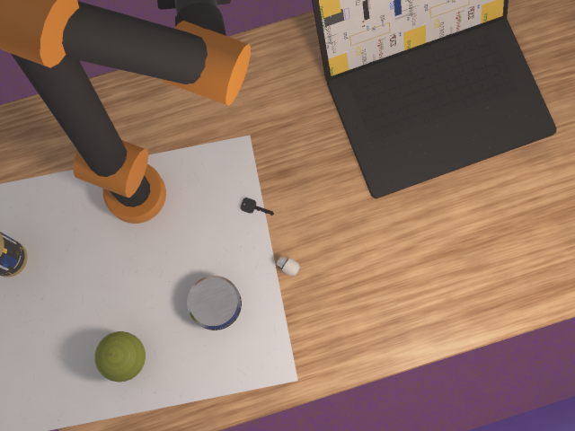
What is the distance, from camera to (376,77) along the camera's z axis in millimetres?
1483

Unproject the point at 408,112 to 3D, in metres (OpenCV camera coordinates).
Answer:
(0.202, -0.172, 1.469)

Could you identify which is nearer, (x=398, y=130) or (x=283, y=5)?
(x=398, y=130)

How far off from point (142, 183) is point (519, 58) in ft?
2.187

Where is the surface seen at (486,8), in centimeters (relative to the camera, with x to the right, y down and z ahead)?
(33.3, -34.6, 146.6)

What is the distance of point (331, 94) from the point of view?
4.885 ft

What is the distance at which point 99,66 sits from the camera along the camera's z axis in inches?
85.88

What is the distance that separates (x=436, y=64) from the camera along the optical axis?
1.487 metres

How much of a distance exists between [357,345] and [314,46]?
0.516 meters

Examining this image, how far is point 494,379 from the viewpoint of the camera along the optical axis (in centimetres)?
199.1

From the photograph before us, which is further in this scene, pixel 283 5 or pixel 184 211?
pixel 283 5

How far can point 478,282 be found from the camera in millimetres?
1417

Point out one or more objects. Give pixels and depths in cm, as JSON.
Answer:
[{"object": "can", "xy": [214, 303], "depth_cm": 138.5}, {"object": "laptop", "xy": [427, 85], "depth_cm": 147.8}]

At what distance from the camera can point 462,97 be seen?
147.3 cm

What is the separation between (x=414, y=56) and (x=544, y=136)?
0.254 metres

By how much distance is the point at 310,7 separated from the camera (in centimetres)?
220.1

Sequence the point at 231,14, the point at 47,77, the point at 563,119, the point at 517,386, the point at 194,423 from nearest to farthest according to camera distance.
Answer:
the point at 47,77, the point at 194,423, the point at 563,119, the point at 517,386, the point at 231,14

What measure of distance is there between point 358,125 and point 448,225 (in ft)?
0.737
